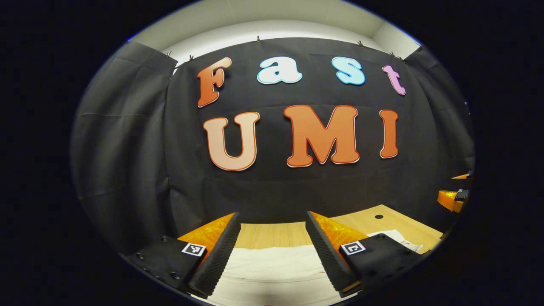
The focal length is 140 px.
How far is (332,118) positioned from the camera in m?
0.562

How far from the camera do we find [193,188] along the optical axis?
2.309 feet

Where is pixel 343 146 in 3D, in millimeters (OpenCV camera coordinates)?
(332, -43, 565)

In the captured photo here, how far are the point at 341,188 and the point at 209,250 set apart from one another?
67.3 centimetres

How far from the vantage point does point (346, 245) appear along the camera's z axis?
2.48 inches

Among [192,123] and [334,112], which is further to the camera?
[192,123]

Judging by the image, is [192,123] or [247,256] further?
[192,123]

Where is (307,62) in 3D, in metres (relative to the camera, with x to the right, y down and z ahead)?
(0.202, -0.587, 0.570)

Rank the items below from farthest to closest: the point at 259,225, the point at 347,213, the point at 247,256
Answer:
the point at 259,225, the point at 347,213, the point at 247,256

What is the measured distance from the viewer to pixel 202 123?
0.685 meters

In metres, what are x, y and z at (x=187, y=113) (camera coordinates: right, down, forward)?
(-0.501, -0.281, 0.668)

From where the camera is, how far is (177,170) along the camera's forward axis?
66.3cm

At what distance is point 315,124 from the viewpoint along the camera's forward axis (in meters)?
0.578

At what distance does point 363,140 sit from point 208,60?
1.088 m

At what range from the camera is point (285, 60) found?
59.1 cm

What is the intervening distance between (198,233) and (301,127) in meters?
0.582

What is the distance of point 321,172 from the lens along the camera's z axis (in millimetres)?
612

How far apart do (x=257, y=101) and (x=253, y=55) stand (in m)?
0.394

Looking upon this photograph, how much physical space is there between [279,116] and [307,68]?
0.363 m

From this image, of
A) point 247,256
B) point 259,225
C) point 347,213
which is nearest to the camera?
point 247,256

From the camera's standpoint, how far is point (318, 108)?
583 mm

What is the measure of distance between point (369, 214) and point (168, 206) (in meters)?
1.187
